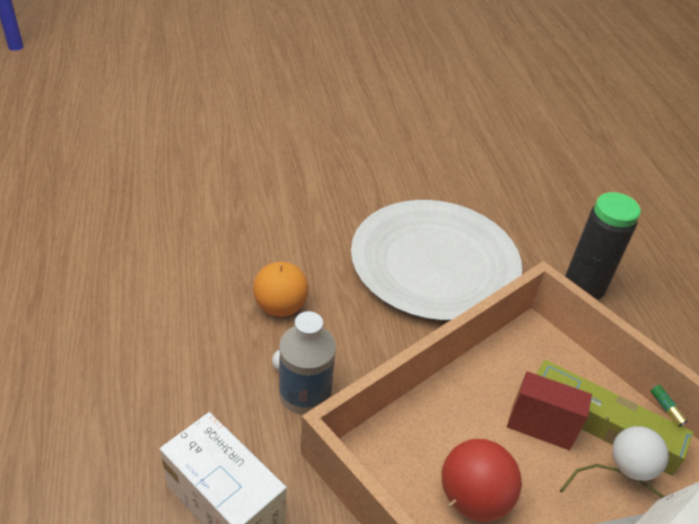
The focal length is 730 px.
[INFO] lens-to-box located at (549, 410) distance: 81.8 centimetres
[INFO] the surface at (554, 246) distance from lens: 110.7 centimetres
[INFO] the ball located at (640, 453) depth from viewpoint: 77.0 centimetres
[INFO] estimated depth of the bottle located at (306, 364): 79.9 centimetres
